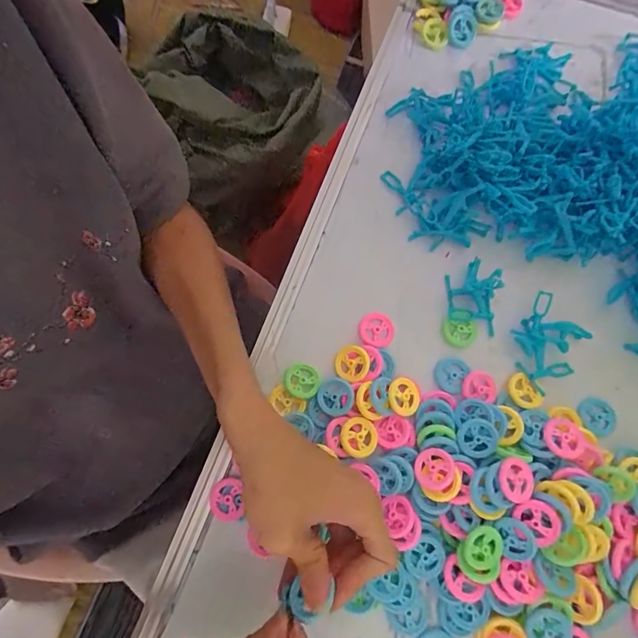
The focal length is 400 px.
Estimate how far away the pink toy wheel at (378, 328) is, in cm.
33.7
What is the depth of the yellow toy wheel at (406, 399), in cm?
31.7
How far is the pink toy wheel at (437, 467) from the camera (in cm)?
29.7
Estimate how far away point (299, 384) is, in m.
0.323
